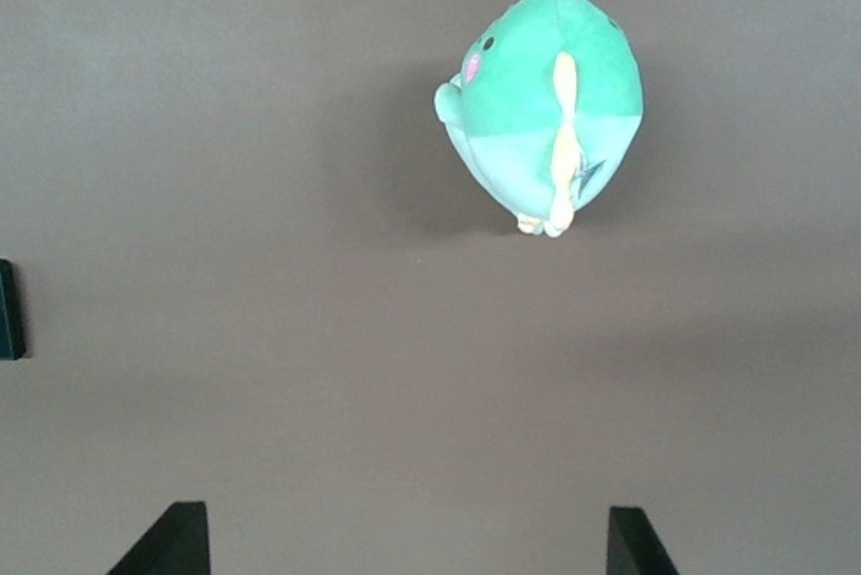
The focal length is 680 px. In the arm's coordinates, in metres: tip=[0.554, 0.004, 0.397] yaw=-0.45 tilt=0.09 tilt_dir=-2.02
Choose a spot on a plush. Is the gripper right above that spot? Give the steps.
Plush: at (538, 109)
Where the gripper would land: (441, 248)
Offset right in the picture: about 0.056 m
Offset up in the picture: about 0.103 m
Picture right, in the arm's axes = (cos(yaw), sin(yaw)) = (cos(-0.45), sin(-0.45)) = (0.900, -0.435)
Picture up, in the arm's axes = (-sin(yaw), cos(yaw)) = (0.435, 0.900)
Move = offset right * picture right + offset up * picture up = 0.056 * (0.900, -0.435) + 0.103 * (0.435, 0.900) = (0.095, 0.068) m
Target = tip + move = (0.554, 0.004) + (0.095, 0.068) = (0.649, 0.072) m
Distance to move = sqrt(0.095^2 + 0.068^2) = 0.117 m
Lined up (within 0.02 m)? 0.117 >= 0.02, so no
